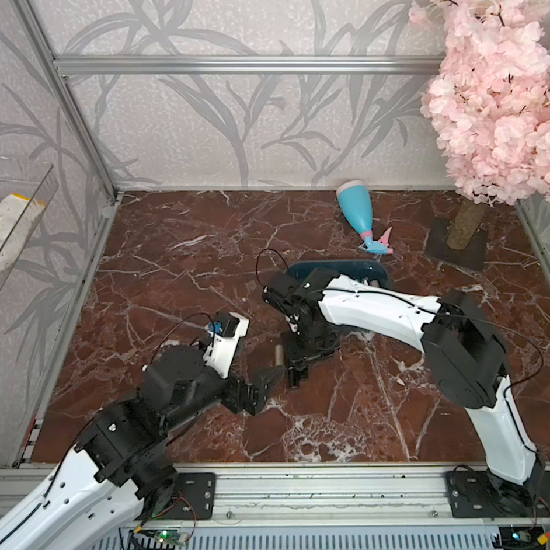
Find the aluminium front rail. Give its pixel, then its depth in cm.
(352, 497), 76.2 cm
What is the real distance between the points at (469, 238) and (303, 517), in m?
0.700
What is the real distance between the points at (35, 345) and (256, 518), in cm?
58.4
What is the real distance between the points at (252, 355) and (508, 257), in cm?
68.4
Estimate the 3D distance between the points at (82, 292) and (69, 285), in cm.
3.7
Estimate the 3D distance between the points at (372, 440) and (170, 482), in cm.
37.1
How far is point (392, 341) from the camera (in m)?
0.940
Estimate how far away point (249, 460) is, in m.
0.792
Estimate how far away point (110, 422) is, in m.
0.540
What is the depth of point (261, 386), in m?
0.641
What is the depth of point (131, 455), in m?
0.516
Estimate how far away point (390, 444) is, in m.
0.811
